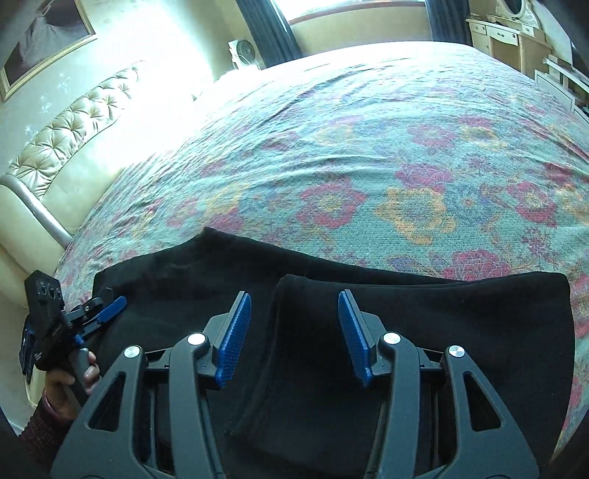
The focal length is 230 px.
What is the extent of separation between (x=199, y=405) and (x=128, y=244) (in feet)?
1.68

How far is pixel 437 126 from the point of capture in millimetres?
300

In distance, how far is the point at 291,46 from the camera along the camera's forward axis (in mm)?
2142

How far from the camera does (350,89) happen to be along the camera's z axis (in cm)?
51.5

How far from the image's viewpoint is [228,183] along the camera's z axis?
15.54 inches

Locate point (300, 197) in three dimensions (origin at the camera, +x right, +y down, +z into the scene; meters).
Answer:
(0.007, -0.050, 0.294)

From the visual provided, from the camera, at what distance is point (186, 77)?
129.5 centimetres

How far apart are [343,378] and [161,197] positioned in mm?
546

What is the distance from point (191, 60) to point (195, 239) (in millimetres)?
1988

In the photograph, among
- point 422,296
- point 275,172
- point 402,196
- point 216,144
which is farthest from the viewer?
point 216,144

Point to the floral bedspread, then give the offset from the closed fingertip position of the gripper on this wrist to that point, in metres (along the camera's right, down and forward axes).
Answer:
(368,165), offset (0.098, -0.132, 0.159)

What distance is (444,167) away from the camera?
239 mm

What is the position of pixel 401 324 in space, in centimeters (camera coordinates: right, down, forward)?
(7.0, 5.8, 13.0)

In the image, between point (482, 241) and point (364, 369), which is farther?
point (482, 241)

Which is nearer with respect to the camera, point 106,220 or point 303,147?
point 303,147

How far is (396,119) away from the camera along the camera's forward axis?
1.149ft

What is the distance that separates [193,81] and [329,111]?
1.58m

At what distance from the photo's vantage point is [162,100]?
44.43 inches
